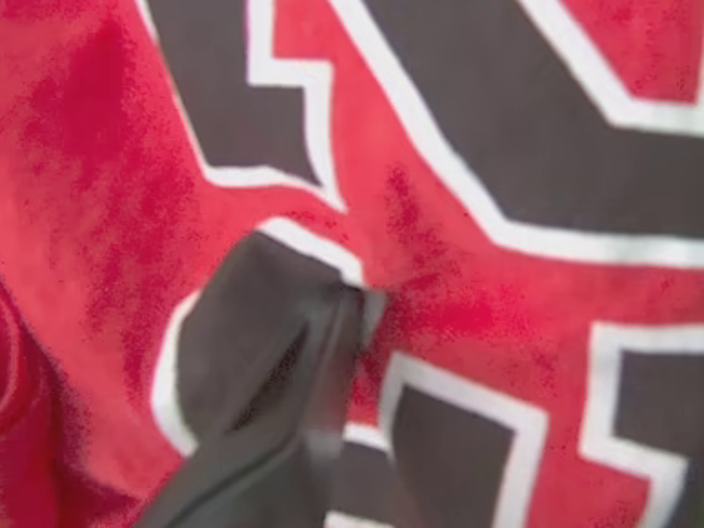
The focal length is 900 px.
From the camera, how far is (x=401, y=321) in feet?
0.340

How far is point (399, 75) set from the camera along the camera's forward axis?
0.096 meters

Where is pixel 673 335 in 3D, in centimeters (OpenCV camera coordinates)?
(3.1, 0.7, 8.3)

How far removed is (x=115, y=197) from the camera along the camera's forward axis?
0.473 ft

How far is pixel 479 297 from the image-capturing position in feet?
0.311

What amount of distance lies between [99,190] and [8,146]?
14 millimetres

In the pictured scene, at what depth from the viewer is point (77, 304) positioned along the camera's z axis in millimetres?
146

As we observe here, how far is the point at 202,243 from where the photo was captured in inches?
5.45

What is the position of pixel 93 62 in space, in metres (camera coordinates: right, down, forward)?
(-0.038, -0.031, 0.144)

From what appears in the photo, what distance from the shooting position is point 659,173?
0.264 ft

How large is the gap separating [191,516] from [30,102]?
89 mm

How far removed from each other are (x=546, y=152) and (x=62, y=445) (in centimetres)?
11.6

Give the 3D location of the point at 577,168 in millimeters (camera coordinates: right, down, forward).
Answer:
(22, -9, 84)

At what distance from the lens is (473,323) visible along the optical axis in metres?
0.096

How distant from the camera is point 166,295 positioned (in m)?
0.143
